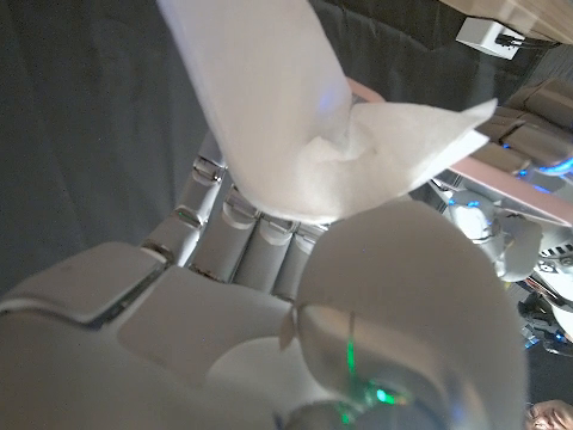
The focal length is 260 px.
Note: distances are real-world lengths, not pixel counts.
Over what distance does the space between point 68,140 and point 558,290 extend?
677 mm

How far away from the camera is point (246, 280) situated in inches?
4.22

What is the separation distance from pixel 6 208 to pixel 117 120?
27.6 centimetres

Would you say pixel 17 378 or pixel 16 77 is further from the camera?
pixel 16 77

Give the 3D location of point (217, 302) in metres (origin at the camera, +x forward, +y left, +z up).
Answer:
(0.068, 0.018, -0.021)

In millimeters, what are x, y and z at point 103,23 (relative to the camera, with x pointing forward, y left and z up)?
(389, 277, 267)

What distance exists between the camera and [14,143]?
0.42 m

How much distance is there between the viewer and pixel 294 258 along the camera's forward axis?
0.12 meters

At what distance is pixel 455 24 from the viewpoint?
2.102ft

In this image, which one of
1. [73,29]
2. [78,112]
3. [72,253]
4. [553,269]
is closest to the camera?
[553,269]

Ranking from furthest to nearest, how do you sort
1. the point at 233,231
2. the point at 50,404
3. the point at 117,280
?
the point at 233,231 → the point at 117,280 → the point at 50,404

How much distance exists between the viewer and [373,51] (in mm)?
592

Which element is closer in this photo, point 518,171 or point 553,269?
point 518,171

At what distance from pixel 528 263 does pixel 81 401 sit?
0.828ft

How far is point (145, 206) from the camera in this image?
0.58 meters

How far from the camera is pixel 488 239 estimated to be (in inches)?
6.80

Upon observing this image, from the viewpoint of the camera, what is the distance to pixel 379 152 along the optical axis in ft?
0.30

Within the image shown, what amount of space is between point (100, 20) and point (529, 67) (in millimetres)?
969

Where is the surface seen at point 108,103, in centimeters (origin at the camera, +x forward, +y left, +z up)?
(44.5, 31.1, 17.9)

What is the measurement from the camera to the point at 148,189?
56.0cm

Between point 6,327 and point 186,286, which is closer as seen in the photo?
point 6,327

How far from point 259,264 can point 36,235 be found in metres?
0.67

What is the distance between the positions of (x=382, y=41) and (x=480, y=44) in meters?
0.23
